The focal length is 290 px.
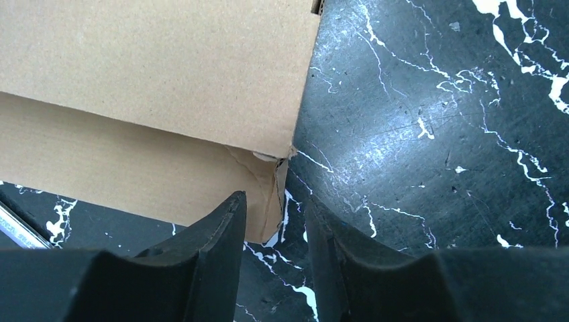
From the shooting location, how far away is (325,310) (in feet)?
0.276

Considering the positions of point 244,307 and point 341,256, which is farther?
point 244,307

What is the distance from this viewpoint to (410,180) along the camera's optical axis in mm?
187

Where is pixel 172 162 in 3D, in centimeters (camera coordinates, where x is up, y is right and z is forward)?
(0.1, -6.3, 17.1)

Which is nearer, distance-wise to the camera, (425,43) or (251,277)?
(425,43)

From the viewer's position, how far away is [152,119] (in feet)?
0.406

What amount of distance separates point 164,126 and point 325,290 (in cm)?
9.1

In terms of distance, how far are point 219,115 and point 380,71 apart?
0.109 meters

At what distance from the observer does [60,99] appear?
0.407 ft

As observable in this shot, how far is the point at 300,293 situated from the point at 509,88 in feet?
0.617

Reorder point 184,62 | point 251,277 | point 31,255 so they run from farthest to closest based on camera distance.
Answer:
point 251,277, point 184,62, point 31,255

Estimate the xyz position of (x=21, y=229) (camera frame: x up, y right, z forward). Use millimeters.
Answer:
(-47, -182, 202)

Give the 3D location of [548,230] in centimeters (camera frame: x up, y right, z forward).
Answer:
(-4.3, 17.6, 18.7)

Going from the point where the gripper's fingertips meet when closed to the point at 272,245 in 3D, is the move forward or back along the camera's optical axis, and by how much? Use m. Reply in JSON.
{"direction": "forward", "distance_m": 0.048}

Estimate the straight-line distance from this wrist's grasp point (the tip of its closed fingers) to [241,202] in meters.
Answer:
0.025

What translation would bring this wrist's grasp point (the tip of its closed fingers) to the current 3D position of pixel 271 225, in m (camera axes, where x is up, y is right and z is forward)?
(-0.018, -0.002, 0.019)

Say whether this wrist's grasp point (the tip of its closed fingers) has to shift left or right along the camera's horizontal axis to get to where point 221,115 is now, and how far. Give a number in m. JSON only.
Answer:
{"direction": "left", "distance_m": 0.022}

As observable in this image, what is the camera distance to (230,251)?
0.320 ft

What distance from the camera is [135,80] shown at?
0.401ft

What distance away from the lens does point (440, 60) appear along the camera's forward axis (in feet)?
0.572

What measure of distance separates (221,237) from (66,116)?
0.495ft

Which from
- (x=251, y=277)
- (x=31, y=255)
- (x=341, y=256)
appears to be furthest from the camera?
(x=251, y=277)

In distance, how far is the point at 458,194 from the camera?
18.6 centimetres

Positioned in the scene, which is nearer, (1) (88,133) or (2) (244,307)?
(1) (88,133)

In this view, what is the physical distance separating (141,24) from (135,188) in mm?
90

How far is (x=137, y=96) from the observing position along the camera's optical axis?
12.3 centimetres
